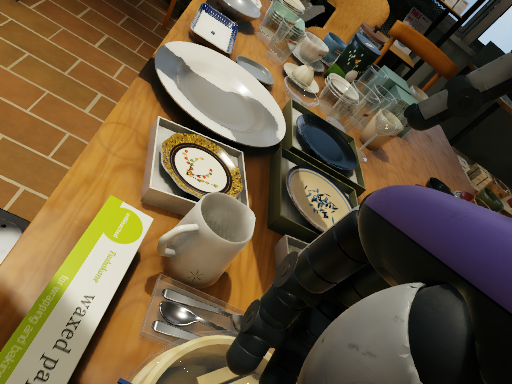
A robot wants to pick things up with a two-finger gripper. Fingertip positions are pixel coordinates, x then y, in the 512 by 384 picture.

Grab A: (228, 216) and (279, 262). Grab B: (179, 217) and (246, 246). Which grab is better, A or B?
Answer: B

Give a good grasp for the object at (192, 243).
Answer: [[181, 210], [241, 261]]

